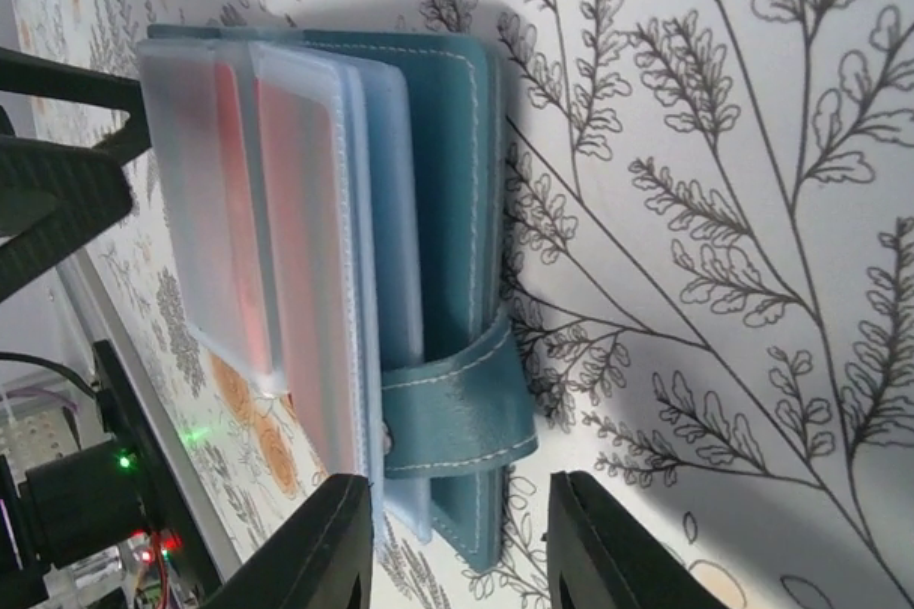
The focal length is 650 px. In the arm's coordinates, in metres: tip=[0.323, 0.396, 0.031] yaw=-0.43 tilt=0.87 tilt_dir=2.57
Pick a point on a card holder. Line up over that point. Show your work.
Card holder: at (459, 421)
Going straight down, the gripper lands at: (568, 449)
Offset right in the image ≈ -0.011 m
Offset up in the image ≈ 0.006 m
Image right, in the arm's axes = (cos(yaw), sin(yaw)) = (cos(-0.43), sin(-0.43)) = (0.909, -0.417)
Image up, in the arm's axes = (-sin(yaw), cos(yaw)) = (0.417, 0.909)
Move = offset right * image right + offset up * image up = -0.011 * (0.909, -0.417) + 0.006 * (0.417, 0.909) = (-0.007, 0.010) m
New position = tip + move = (0.323, 0.396) + (-0.007, 0.010) = (0.316, 0.406) m
Distance to move = sqrt((-0.007)^2 + 0.010^2) = 0.012 m
Lined up before moving (within 0.02 m)? 0.012 < 0.02, so yes
